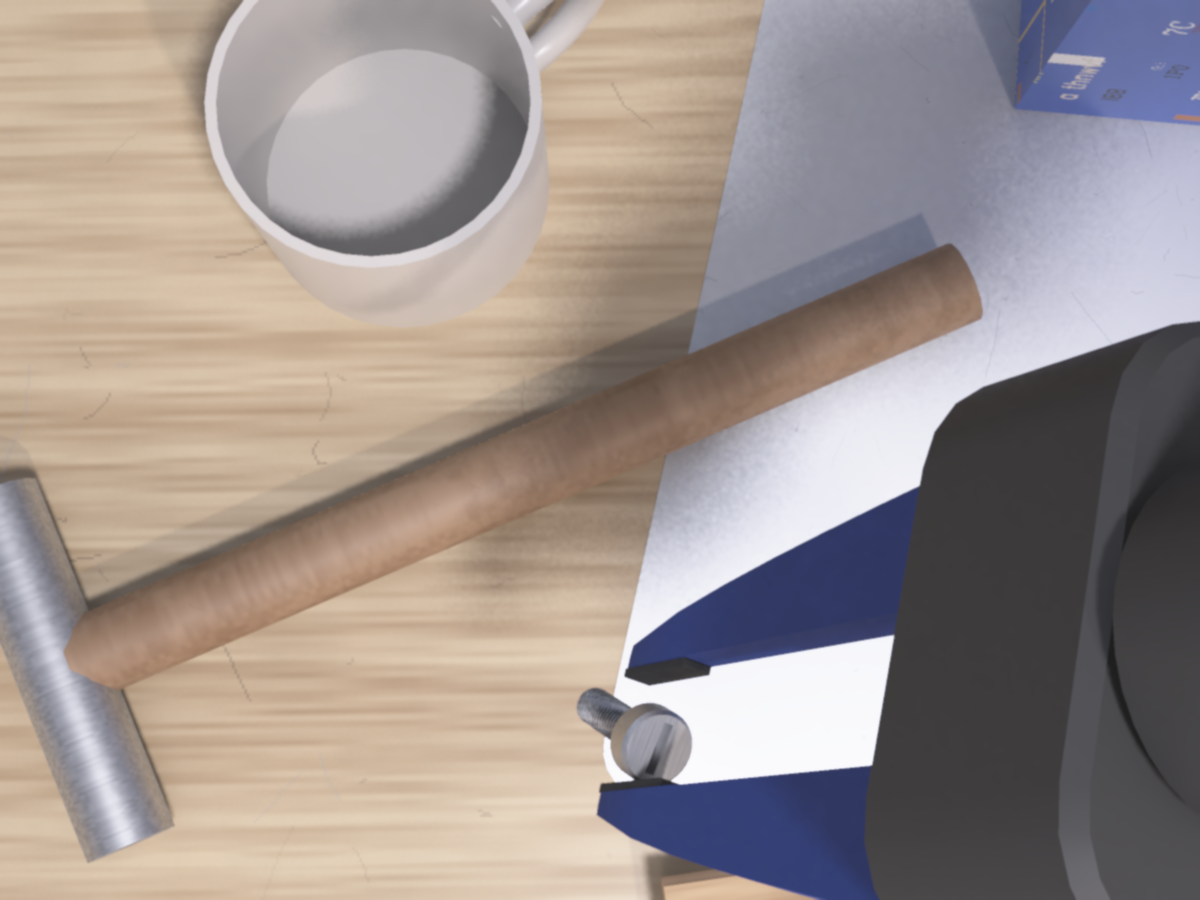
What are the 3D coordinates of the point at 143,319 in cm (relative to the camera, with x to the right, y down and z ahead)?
(-13.9, -4.0, 61.8)

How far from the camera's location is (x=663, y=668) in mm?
393

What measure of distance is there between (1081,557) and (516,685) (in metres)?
0.357

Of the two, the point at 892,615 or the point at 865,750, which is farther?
the point at 865,750

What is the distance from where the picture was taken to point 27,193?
623 mm

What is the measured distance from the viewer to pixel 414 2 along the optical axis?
58.0cm

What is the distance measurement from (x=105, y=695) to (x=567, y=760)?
0.445 ft

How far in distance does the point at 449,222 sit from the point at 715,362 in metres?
0.094

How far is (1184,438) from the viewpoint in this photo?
0.270 meters

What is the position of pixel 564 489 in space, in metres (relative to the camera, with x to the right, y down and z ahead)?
(-0.010, 0.012, 0.592)

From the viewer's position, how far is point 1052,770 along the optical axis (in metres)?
0.253

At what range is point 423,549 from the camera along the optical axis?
1.934 feet

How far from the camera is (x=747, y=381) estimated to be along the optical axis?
0.590m

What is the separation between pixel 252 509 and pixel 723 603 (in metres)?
0.263

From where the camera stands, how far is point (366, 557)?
1.920ft

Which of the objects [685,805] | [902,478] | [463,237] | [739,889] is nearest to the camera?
[685,805]

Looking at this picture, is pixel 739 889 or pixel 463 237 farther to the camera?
pixel 739 889

